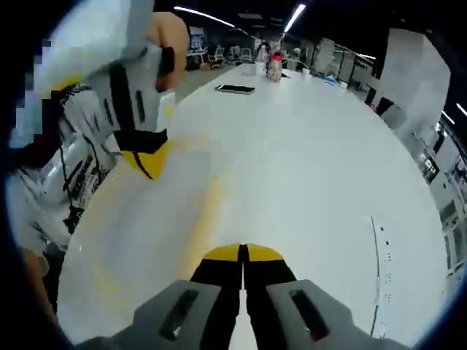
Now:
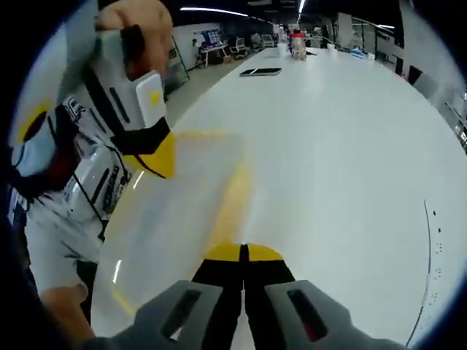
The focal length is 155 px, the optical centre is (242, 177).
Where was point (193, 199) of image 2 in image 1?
[171, 201]
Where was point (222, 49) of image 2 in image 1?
[201, 55]
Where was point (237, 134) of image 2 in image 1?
[212, 146]
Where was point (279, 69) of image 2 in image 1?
[254, 89]
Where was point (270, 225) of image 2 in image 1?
[242, 225]
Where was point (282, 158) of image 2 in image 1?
[252, 171]
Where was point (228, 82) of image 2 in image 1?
[205, 94]
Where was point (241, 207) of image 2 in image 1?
[217, 210]
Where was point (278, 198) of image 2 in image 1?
[248, 204]
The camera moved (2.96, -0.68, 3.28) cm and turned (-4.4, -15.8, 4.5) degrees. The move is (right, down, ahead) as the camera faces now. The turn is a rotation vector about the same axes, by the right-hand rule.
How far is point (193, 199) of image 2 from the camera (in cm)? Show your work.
Match in image 1: (171, 201)
Lens distortion: too large to triangulate
Estimated depth ≈ 22.0 cm
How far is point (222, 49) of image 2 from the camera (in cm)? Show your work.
Match in image 1: (201, 55)
Lens distortion: too large to triangulate
Estimated depth ≈ 373.4 cm
